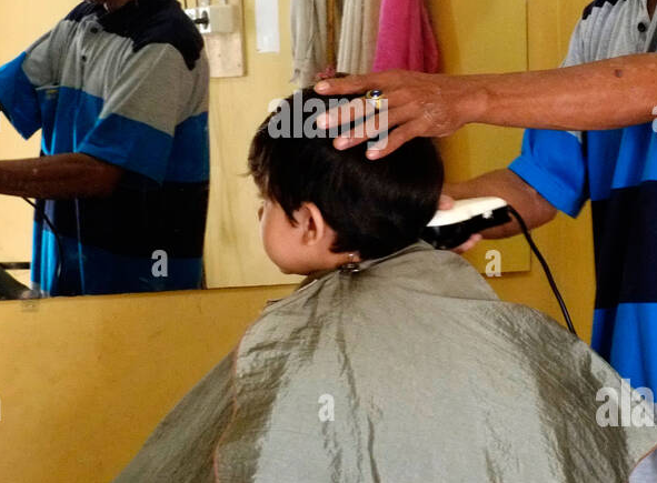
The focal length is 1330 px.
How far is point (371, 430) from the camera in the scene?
55.1 inches

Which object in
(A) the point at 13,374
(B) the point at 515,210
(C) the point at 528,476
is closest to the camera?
(C) the point at 528,476

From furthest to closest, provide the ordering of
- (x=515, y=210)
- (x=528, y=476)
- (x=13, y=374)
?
(x=13, y=374) → (x=515, y=210) → (x=528, y=476)

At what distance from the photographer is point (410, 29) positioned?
8.71 ft

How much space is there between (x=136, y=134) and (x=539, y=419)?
122cm

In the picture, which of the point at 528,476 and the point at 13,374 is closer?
the point at 528,476

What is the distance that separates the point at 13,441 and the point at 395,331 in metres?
1.18

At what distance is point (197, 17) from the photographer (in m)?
2.48

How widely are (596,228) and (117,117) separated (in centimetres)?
105

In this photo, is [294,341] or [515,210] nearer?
[294,341]

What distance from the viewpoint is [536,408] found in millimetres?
1444

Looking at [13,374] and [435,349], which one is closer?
[435,349]

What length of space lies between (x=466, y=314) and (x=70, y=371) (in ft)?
3.81

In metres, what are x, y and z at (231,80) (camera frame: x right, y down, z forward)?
(-0.18, -0.31, 2.52)

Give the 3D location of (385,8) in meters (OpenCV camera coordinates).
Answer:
(0.11, -0.47, 2.64)

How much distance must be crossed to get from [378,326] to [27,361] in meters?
1.14

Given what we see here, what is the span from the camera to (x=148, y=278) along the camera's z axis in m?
2.49

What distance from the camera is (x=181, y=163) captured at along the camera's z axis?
97.7 inches

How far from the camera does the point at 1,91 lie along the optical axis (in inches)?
94.0

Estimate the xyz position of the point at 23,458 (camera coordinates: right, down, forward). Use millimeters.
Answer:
(-552, 392, 2428)

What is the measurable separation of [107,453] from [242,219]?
501mm

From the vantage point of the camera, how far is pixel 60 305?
2.44 meters

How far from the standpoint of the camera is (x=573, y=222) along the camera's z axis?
9.16ft
